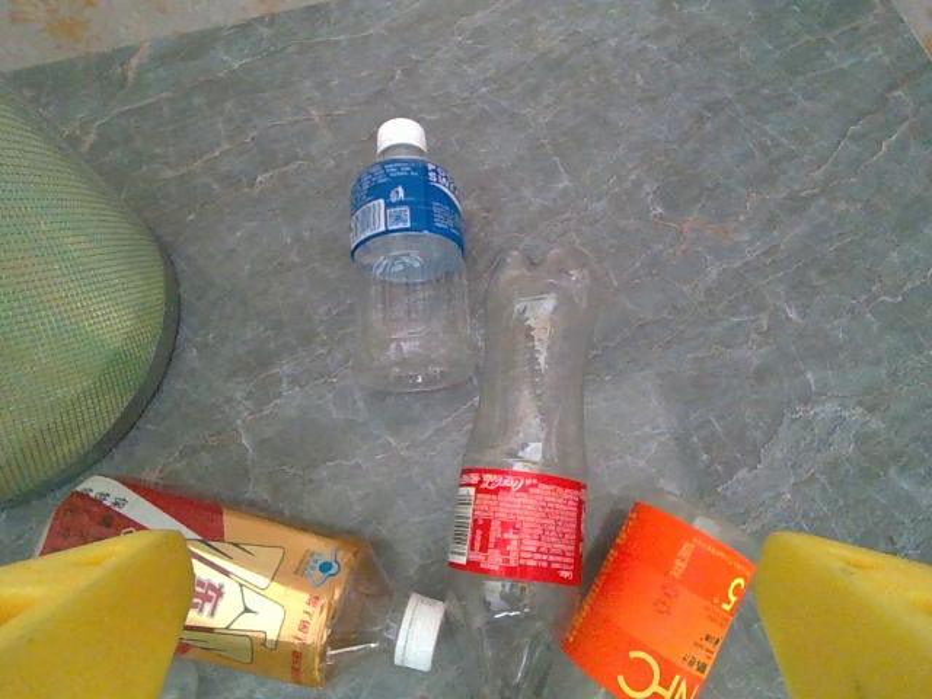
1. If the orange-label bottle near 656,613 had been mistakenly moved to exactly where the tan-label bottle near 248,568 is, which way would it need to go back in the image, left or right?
right
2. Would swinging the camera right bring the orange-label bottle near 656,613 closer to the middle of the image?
yes
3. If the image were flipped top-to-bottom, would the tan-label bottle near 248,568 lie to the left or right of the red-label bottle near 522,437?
left
